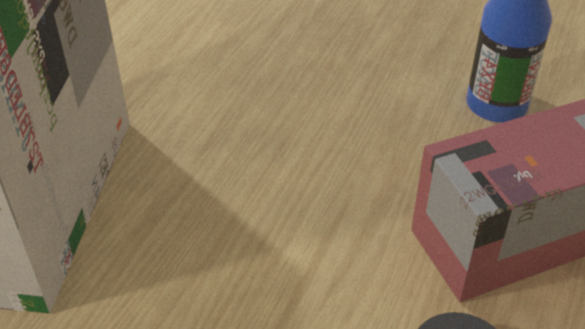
Input: Of the spot at pixel [567, 208] and the bottle seen at [511, 42], which sits deeper in the scene?
Output: I think the bottle seen at [511, 42].
Input: Is the spot at pixel [75, 218] further back in the scene than the box seen at [534, 194]? Yes or no?
Output: Yes
Input: What distance is the spot at pixel [159, 264] from the camera at? Report lengths in inches.
Output: Somewhere near 18.8 inches.
